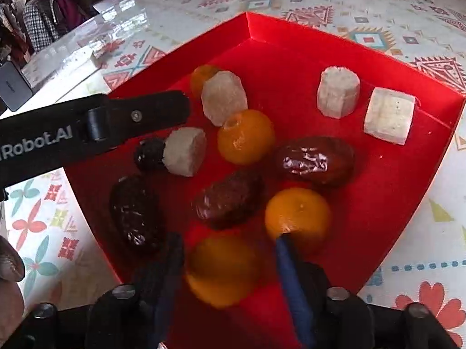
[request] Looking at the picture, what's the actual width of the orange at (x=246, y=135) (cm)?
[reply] 3.6 cm
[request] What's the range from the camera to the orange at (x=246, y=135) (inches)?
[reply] 6.4 in
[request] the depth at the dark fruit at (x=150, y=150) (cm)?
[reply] 18.2 cm
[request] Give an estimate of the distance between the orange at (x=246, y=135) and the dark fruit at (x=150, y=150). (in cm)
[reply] 6.6 cm
